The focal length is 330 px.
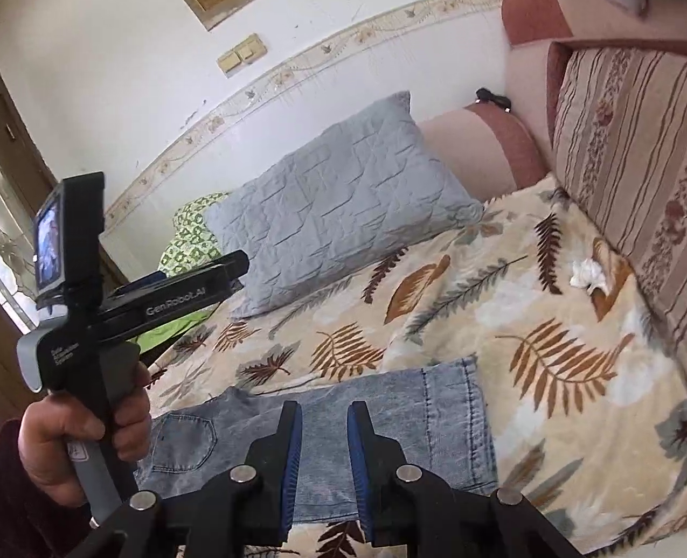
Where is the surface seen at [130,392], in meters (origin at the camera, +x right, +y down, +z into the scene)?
(-0.120, 0.061, 0.150)

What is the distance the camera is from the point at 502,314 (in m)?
0.434

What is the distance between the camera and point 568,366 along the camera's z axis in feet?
1.006

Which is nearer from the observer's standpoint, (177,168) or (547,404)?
(547,404)

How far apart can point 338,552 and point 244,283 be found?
68.1 cm

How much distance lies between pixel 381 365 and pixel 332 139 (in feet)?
1.898

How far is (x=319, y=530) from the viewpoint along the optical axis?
287mm

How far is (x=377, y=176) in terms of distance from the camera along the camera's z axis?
0.715m

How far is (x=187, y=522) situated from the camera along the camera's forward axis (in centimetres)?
5.2

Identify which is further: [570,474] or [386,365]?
[386,365]

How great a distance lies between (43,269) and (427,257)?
62.9 cm

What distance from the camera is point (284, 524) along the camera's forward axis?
0.058 metres

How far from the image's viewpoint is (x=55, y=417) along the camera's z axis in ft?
0.345

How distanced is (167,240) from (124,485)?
1.383m

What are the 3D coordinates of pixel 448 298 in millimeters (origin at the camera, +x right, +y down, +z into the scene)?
(173, 30, 530)

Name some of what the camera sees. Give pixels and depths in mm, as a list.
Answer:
- leaf-print fleece blanket [555,329]: 358 mm

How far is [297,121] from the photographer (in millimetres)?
1014

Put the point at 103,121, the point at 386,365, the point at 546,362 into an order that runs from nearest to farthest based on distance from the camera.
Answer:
the point at 546,362 < the point at 386,365 < the point at 103,121
